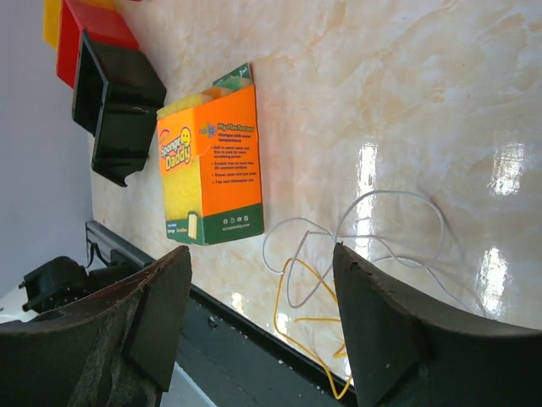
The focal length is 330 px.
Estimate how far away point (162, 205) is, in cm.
48.4
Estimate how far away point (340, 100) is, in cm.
24.1
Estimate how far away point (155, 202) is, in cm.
50.0
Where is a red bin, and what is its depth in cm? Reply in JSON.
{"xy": [104, 25], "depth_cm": 47.2}
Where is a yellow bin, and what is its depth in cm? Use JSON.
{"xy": [49, 20], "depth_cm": 59.5}
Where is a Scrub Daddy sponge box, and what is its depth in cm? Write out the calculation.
Position in the image: (207, 139)
Edge pixels: (204, 92), (216, 242)
Apparent span = sqrt((216 - 204)^2 + (242 - 92)^2) = 150 px
True span: about 12.5 cm
Depth = focal length * true span / apparent span = 330 * 12.5 / 150 = 27.5 cm
